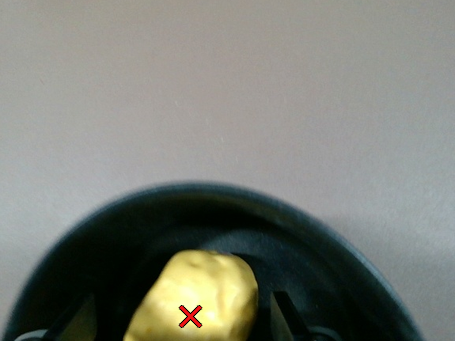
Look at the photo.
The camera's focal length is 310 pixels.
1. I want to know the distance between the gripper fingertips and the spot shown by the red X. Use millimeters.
It measures 15 mm.
